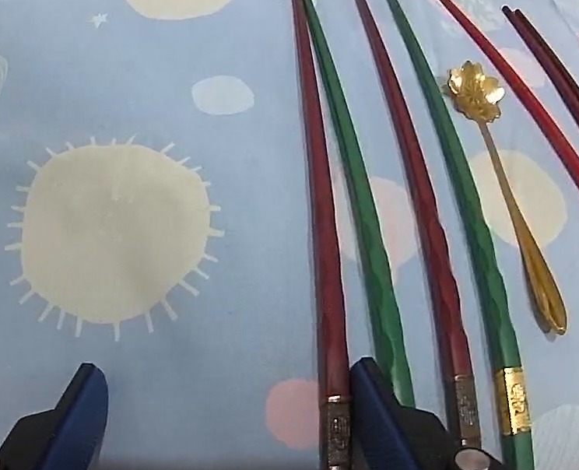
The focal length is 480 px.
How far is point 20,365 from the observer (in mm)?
113

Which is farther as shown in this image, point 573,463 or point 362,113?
point 362,113

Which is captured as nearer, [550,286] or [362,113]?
[550,286]

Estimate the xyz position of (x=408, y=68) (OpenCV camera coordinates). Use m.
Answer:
(0.054, -0.073, 0.199)

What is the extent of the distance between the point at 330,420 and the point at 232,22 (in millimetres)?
169

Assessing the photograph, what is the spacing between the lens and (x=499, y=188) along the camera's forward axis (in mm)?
170

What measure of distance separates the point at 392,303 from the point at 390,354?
1.6cm

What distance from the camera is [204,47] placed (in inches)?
7.43

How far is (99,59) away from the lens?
0.587 ft

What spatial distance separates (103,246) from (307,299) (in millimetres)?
62

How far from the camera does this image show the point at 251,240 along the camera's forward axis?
143 mm

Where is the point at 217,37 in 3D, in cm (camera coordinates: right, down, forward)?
(-2.9, -8.6, 19.3)

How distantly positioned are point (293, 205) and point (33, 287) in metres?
0.08

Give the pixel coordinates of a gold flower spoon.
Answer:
(533, 259)

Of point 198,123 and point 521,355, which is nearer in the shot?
point 521,355

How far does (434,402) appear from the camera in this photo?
12.4 centimetres

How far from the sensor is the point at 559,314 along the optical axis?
0.14 meters

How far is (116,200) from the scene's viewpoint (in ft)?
0.47
